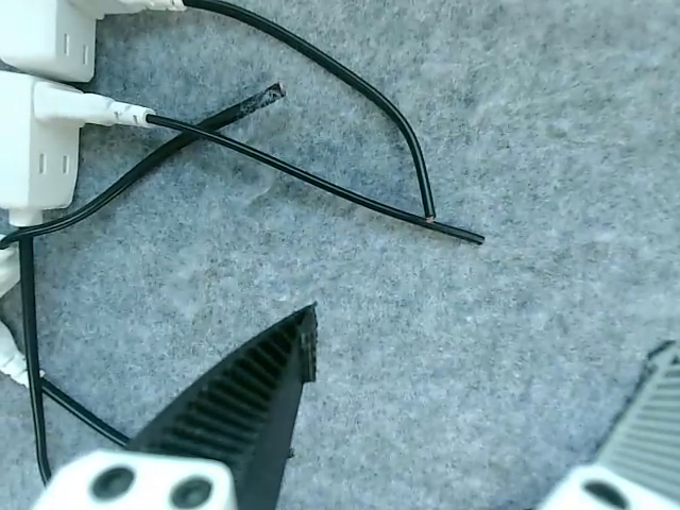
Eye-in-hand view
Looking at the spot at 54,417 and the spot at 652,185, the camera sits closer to the spot at 652,185.
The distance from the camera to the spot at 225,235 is 8.1 inches.
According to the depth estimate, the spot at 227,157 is 8.0 inches from the camera.
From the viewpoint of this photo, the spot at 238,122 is 7.9 inches away.
